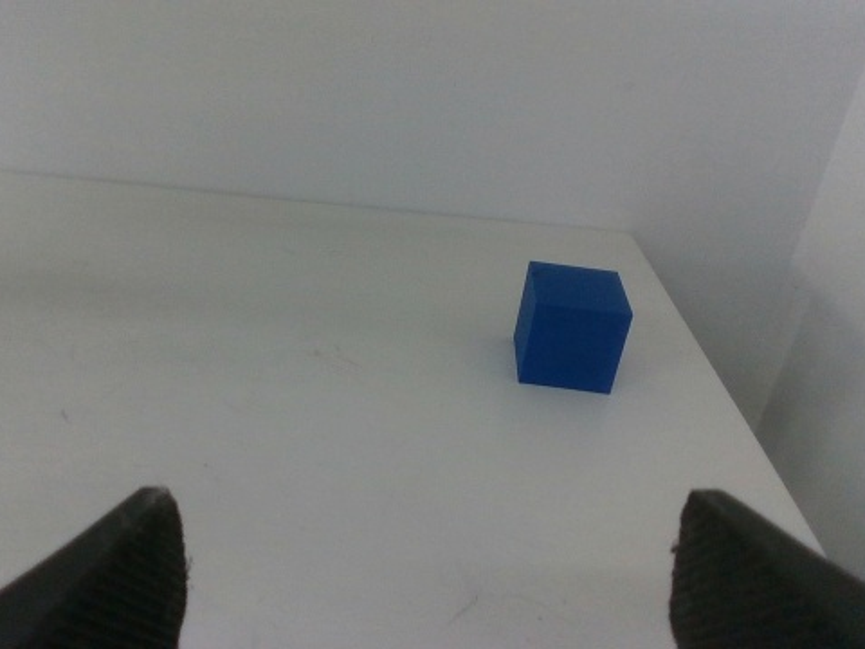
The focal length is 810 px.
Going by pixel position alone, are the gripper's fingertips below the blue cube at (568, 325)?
Yes.

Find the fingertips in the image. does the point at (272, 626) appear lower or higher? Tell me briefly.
The point at (272, 626) is lower in the image.

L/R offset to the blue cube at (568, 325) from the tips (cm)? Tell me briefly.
8.6 cm to the right or so.

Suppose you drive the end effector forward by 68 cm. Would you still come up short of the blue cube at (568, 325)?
no

